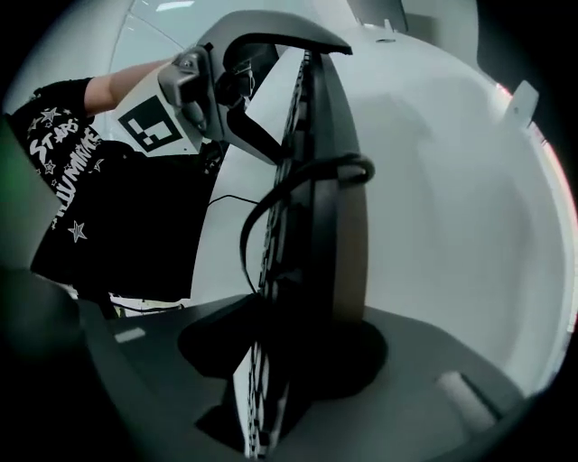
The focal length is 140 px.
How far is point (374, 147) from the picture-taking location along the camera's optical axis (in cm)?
14.5

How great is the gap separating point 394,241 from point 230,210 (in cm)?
22.7

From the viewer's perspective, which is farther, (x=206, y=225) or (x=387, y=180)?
(x=206, y=225)

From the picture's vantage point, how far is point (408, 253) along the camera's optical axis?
121mm

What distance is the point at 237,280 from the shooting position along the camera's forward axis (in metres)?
0.16

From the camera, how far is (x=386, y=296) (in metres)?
0.12

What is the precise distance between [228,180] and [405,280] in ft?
0.99

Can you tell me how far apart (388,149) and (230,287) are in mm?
271

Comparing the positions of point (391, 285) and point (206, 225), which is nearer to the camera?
point (391, 285)

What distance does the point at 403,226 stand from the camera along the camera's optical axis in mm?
126

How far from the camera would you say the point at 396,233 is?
0.13 metres

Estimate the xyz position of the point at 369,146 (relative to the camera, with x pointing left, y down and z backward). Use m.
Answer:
(-0.108, -0.108, -0.149)

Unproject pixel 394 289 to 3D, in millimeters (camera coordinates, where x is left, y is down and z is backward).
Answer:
(-119, 68, -122)

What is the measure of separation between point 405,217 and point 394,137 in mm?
107

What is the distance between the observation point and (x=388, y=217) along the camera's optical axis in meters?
0.14

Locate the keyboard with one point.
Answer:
(316, 183)

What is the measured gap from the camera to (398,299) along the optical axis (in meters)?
0.12

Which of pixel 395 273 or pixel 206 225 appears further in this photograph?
pixel 206 225

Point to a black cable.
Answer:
[297, 180]
